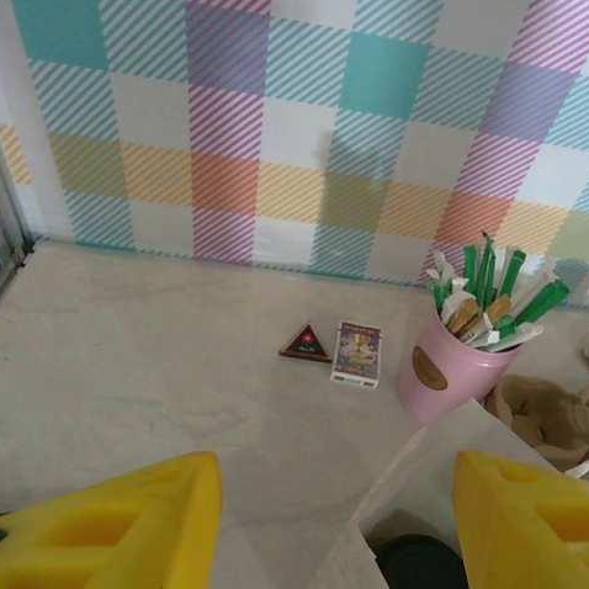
The takeout coffee @ [422, 567] is at a depth of 13 inches.
On the wrist cam picture, the takeout coffee @ [422, 567] is away from where the fingers aim, vertically, by 10 inches down.
